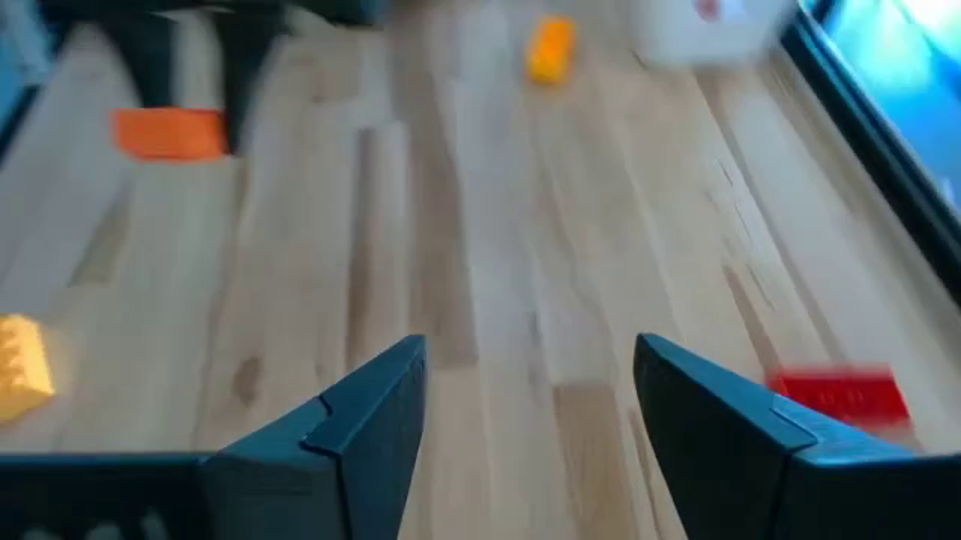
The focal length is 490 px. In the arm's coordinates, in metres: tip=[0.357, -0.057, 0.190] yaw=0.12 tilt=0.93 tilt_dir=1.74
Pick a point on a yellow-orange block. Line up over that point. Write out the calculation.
Yellow-orange block: at (24, 369)
Where the gripper would land: (528, 493)
Offset right in the picture ≈ -0.320 m
Offset up in the picture ≈ 0.069 m
Picture right, in the arm's axes = (cos(yaw), sin(yaw)) = (cos(0.12), sin(0.12)) = (0.993, 0.120)
Picture up, in the arm's axes = (-sin(yaw), cos(yaw)) = (-0.120, 0.993)
Move = offset right × picture right + offset up × picture up = -0.320 × (0.993, 0.120) + 0.069 × (-0.120, 0.993) = (-0.326, 0.030) m
Goal = tip + move = (0.357, -0.057) + (-0.326, 0.030) = (0.031, -0.027) m
Distance to move = √((-0.326)² + 0.030²) = 0.327 m
Lined up already (within 0.02 m)? 0.327 ≥ 0.02, so no
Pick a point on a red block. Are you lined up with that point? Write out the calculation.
Red block: at (852, 395)
Where the gripper would land: (528, 493)
Offset right in the picture ≈ 0.187 m
Offset up in the picture ≈ 0.048 m
Picture right, in the arm's axes = (cos(yaw), sin(yaw)) = (cos(0.12), sin(0.12)) = (0.993, 0.120)
Picture up, in the arm's axes = (-sin(yaw), cos(yaw)) = (-0.120, 0.993)
Move = offset right × picture right + offset up × picture up = 0.187 × (0.993, 0.120) + 0.048 × (-0.120, 0.993) = (0.180, 0.070) m
Goal = tip + move = (0.357, -0.057) + (0.180, 0.070) = (0.537, 0.013) m
Distance to move = √(0.180² + 0.070²) = 0.193 m
Lined up (within 0.02 m)? 0.193 ≥ 0.02, so no
